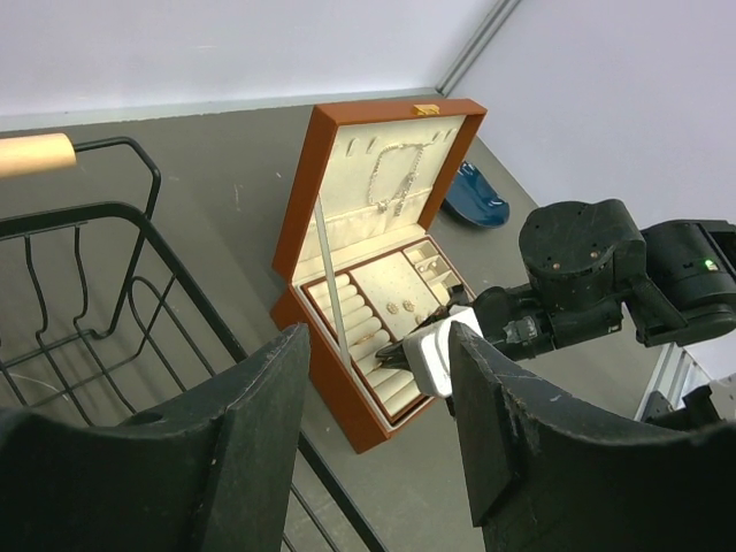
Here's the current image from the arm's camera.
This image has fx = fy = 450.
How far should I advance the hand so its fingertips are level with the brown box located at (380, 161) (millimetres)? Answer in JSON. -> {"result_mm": 284}
